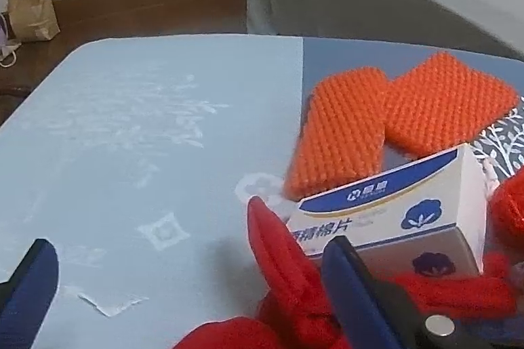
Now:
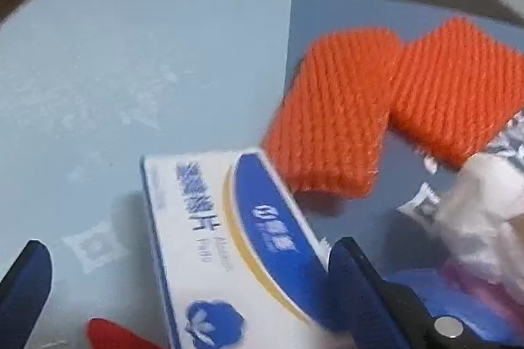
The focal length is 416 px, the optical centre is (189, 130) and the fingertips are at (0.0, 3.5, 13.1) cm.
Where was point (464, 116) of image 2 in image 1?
[445, 130]
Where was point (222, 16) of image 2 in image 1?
[246, 65]
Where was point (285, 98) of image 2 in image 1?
[303, 126]
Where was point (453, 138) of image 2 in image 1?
[435, 146]
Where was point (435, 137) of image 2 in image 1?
[420, 146]
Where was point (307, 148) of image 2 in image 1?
[327, 161]
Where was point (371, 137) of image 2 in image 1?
[374, 148]
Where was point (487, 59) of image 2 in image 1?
[464, 85]
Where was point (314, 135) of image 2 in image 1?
[330, 152]
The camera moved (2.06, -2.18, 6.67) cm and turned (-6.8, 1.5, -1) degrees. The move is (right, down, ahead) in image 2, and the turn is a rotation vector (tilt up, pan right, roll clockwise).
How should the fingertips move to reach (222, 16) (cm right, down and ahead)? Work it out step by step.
Match in image 1: (246, 65)
Lens distortion: small
Without the rotation = (246, 65) rotated by (6.8, -1.5, 1) degrees = (238, 14)
Parallax in x = 238 - 222 = 16 px
Pixels from centre = 238 - 189 = 49 px
Depth = (focal length * move right - pixels from centre * move ahead) / parallax = (416 * 2.06 - 49 * 6.67) / 16 = (856.96 - 326.83) / 16 = 530.13 / 16 = 33.1 cm
Right of the camera: about 2.7 cm
Down from the camera: about -9.4 cm
From the fingertips = (right, down, depth) - fingertips = (2.7, -9.4, 33.1) - (0.0, 3.5, 13.1) = (2.7, -12.9, 20.0) cm
If I closed now, would that point be between the fingertips? no
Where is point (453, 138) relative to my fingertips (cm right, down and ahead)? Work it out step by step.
Match in image 1: (435, 146)
Lens distortion: large, but it mostly cancels out here
Without the rotation = (435, 146) rotated by (6.8, -1.5, 1) degrees = (421, 101)
Parallax in y = 101 - 138 = -37 px
Pixels from centre = 101 - 130 = -29 px
Depth = (focal length * move down - pixels from centre * move ahead) / parallax = (416 * (-2.18) - (-29) * 6.67) / (-37) = (-906.88 - (-193.43)) / (-37) = -713.45 / (-37) = 19.3 cm
Right of the camera: about 14.4 cm
Down from the camera: about 0.4 cm
From the fingertips = (right, down, depth) - fingertips = (14.4, 0.4, 19.3) - (0.0, 3.5, 13.1) = (14.4, -3.1, 6.2) cm
If I closed now, would that point be between the fingertips? no
